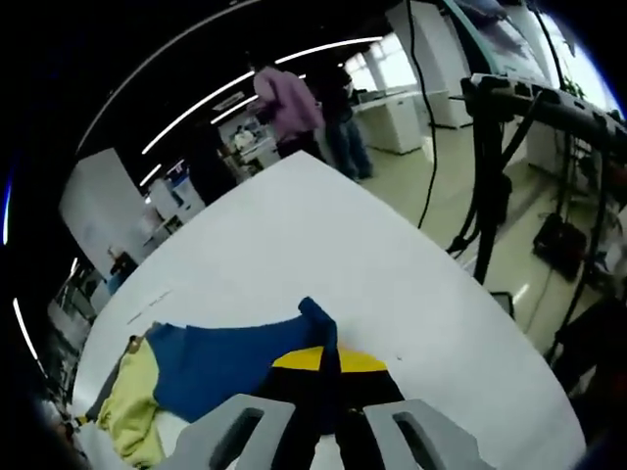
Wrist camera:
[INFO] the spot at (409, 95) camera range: 200.4 cm
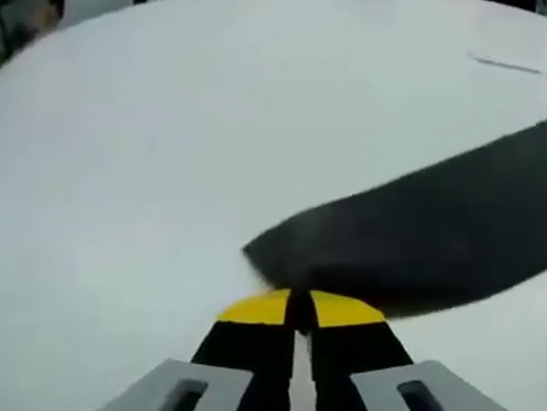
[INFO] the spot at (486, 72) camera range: 30.6 cm
